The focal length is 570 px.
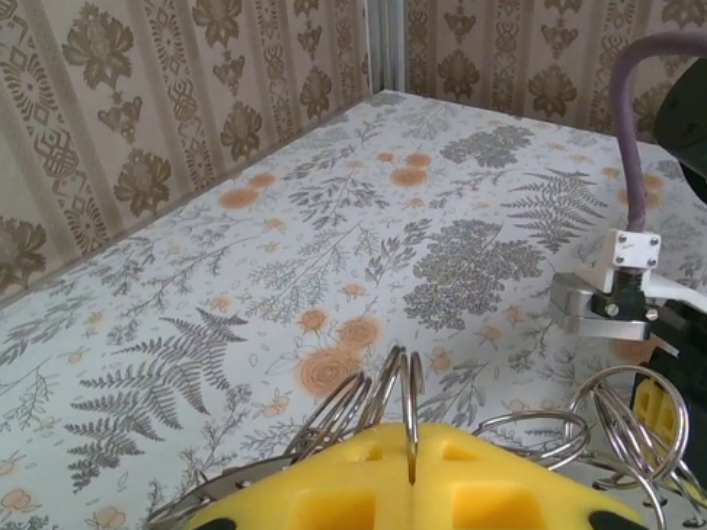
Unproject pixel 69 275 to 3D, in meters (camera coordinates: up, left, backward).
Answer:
(-0.009, 0.247, -0.514)

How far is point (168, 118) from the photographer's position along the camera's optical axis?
598mm

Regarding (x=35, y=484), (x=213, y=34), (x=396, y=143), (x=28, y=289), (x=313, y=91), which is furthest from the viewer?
(x=313, y=91)

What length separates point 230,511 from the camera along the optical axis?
0.223 ft

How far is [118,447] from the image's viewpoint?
1.200ft

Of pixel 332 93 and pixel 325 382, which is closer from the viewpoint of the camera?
pixel 325 382

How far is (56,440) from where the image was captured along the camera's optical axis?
37.4cm

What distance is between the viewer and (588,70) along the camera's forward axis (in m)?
0.691

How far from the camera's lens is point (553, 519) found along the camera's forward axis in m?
0.062

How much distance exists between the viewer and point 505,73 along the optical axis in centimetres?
76.4

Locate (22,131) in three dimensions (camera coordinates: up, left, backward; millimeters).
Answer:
(111, 275, -489)

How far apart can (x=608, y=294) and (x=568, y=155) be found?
433 mm

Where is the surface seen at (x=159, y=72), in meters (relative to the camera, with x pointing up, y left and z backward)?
(0.192, 0.193, -0.573)

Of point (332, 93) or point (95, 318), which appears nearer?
point (95, 318)

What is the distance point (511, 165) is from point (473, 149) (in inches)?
2.22

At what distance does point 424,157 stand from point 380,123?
0.118m

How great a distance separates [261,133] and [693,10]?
0.521m

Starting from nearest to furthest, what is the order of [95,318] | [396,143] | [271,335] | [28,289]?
[271,335] → [95,318] → [28,289] → [396,143]

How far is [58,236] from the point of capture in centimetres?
54.3

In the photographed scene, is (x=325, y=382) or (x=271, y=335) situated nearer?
(x=325, y=382)

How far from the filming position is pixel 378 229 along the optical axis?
537 millimetres

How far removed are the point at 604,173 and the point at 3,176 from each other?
1.876ft

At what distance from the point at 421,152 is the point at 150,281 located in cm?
33.2
